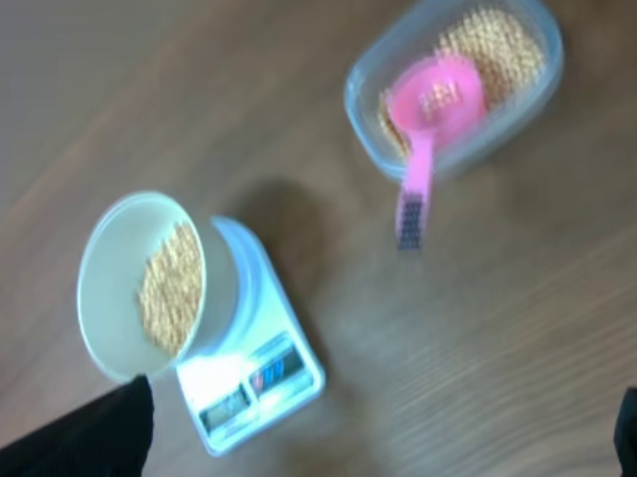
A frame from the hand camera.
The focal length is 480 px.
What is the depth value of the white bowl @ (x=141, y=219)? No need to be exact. Approximately 19 in.
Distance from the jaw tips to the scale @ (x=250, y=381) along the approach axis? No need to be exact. Around 11 in to go.
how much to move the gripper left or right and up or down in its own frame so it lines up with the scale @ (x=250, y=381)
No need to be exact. It's 5 in to the left and 10 in down in the gripper's frame.
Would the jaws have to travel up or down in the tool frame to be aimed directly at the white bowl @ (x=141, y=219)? Shift down.
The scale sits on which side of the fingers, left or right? I'm going with left.
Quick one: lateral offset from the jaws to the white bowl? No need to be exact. 10 in to the left, approximately.
